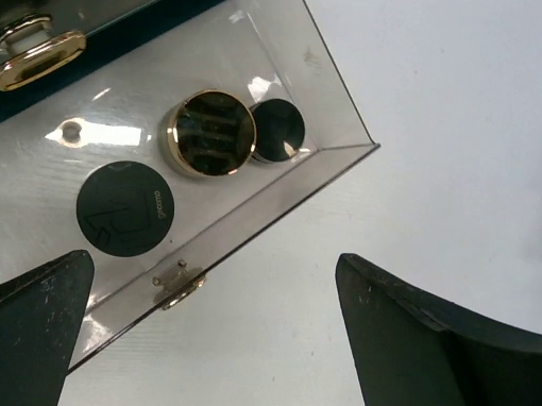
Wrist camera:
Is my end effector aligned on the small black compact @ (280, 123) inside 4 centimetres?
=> no
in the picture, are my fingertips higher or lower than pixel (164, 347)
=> higher
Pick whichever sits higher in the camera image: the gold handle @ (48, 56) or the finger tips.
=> the gold handle @ (48, 56)
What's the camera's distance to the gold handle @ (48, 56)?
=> 16.0 centimetres
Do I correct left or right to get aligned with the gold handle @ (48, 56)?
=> left
